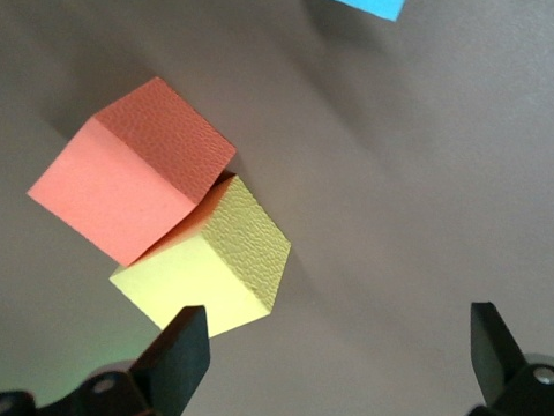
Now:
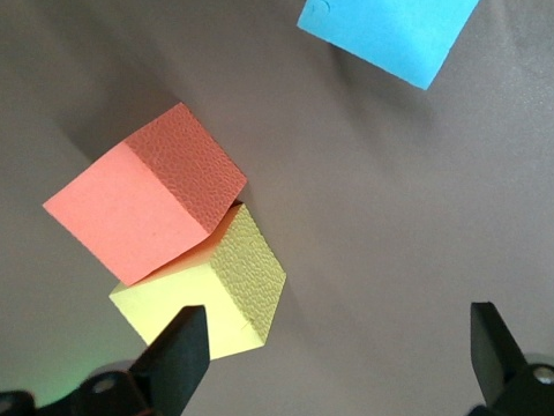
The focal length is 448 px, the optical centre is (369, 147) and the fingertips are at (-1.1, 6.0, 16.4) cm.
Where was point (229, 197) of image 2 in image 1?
[216, 167]
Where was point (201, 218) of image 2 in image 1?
[186, 190]
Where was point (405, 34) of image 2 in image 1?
out of view
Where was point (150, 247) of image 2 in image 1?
[140, 225]
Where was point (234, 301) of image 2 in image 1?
[233, 271]
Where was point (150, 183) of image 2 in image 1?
[128, 158]
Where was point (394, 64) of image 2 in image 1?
out of view
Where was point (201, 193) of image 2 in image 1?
[184, 164]
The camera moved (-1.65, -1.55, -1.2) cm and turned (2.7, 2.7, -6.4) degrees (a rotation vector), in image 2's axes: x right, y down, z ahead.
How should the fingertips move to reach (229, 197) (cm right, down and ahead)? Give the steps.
Same point in image 1: (216, 167)
Lens distortion: small
With the camera's turn undone = (216, 167) rotated by (-2.7, -2.7, 6.4) degrees = (189, 170)
Disparity in x = 189 − 229 = -40 px
Pixels from centre = 189 − 369 = -180 px
Depth = (focal length × move right − pixels from centre × move ahead) ÷ disparity = (448 × (-1.65) − (-180) × (-1.2)) ÷ (-40) = (-739.2 − 216) ÷ (-40) = -955.2 ÷ (-40) = 23.9 cm
Right of the camera = (x − centre x) × depth ÷ focal length = (229 − 369) × 23.9 ÷ 448 = -7.5 cm
Down from the camera = (y − centre y) × depth ÷ focal length = (197 − 147) × 23.9 ÷ 448 = 2.7 cm
From the fingertips = (right, down, depth) − fingertips = (-7.5, 2.7, 23.9) − (-1.1, 6.0, 16.4) = (-6.4, -3.3, 7.5) cm
Between the fingers? no
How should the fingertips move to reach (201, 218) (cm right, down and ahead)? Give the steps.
Same point in image 1: (186, 190)
Lens distortion: small
With the camera's turn undone = (186, 190) rotated by (-2.7, -2.7, 6.4) degrees = (155, 190)
Disparity in x = 155 − 201 = -46 px
Pixels from centre = 155 − 369 = -214 px
Depth = (focal length × move right − pixels from centre × move ahead) ÷ disparity = (448 × (-1.65) − (-214) × (-1.2)) ÷ (-46) = (-739.2 − 256.8) ÷ (-46) = -996 ÷ (-46) = 21.7 cm
Right of the camera = (x − centre x) × depth ÷ focal length = (201 − 369) × 21.7 ÷ 448 = -8.1 cm
Down from the camera = (y − centre y) × depth ÷ focal length = (218 − 147) × 21.7 ÷ 448 = 3.4 cm
From the fingertips = (right, down, depth) − fingertips = (-8.1, 3.4, 21.7) − (-1.1, 6.0, 16.4) = (-7.0, -2.6, 5.3) cm
Between the fingers? no
